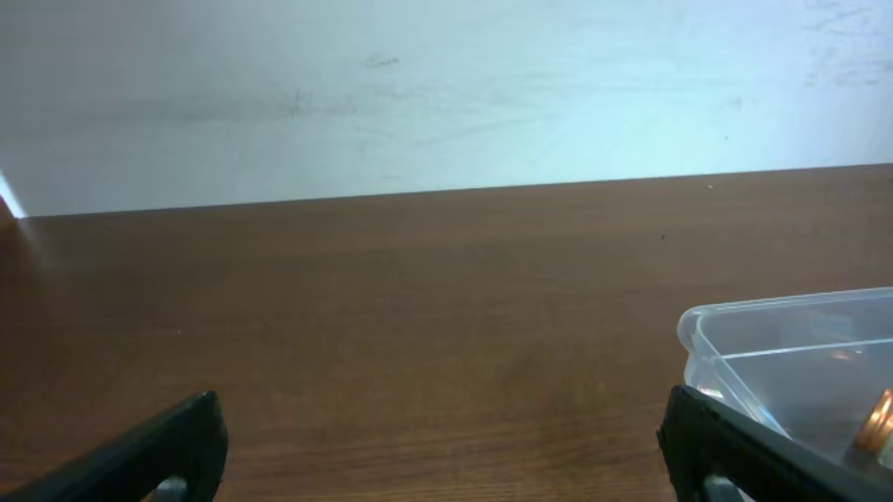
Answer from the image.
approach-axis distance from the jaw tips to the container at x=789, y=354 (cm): 13.5
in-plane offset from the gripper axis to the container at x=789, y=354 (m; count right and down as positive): 0.196, 0.094
